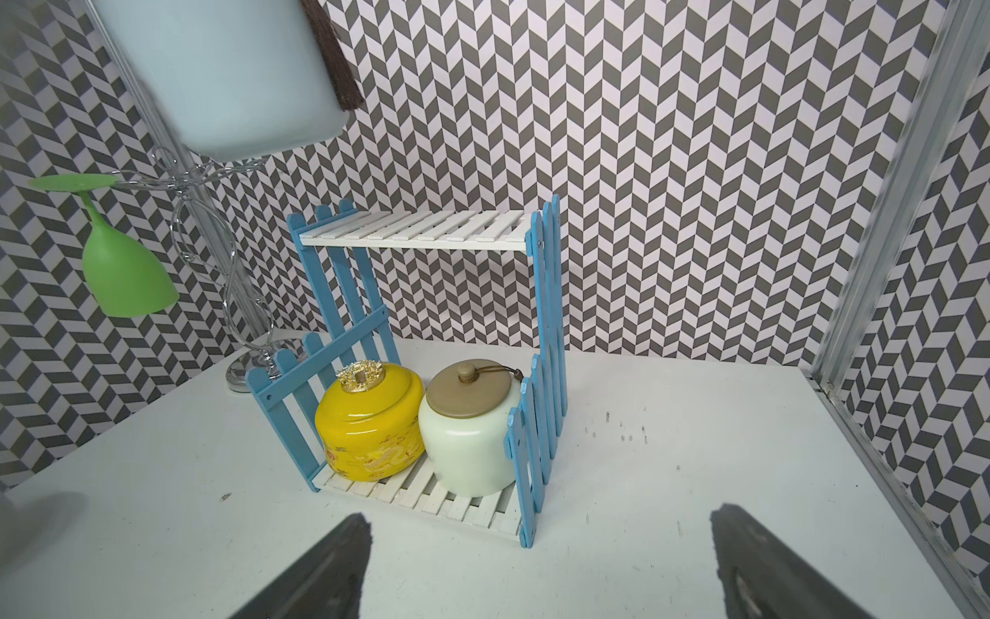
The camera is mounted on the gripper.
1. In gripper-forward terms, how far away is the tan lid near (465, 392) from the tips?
25 cm
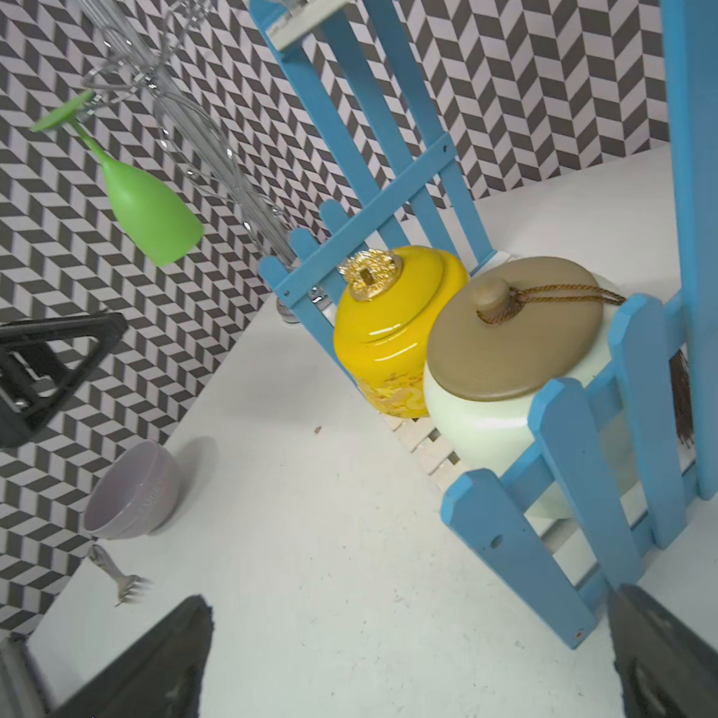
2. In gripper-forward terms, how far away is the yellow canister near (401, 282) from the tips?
24 cm
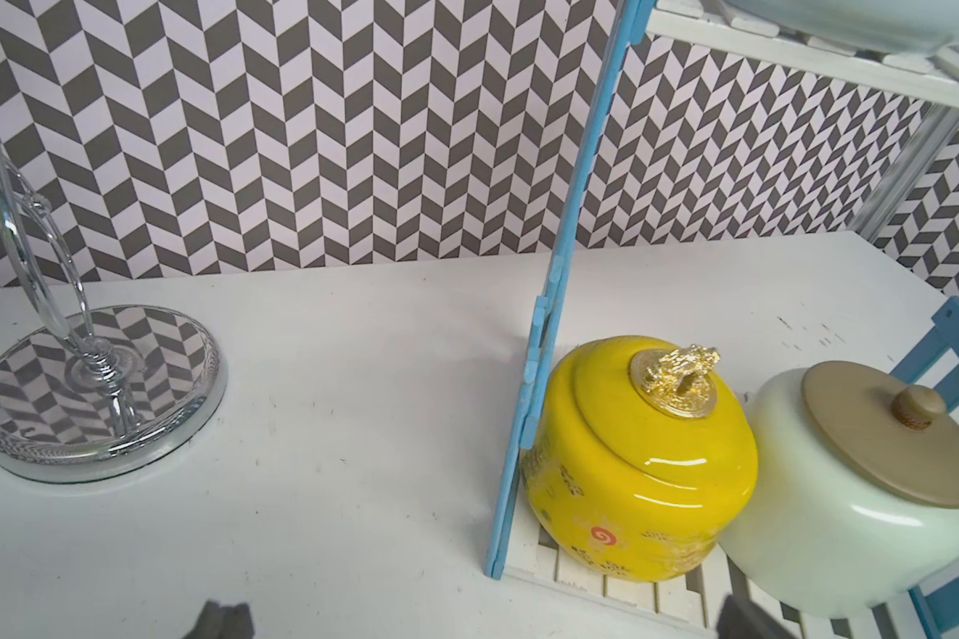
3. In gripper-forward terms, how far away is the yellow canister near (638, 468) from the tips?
15 cm
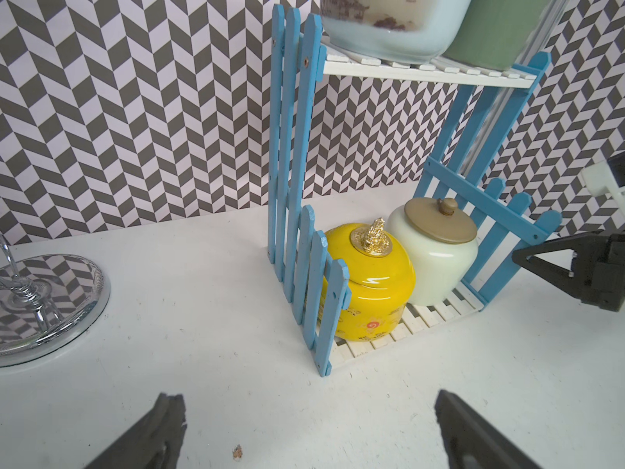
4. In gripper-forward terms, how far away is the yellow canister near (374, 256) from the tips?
20 cm
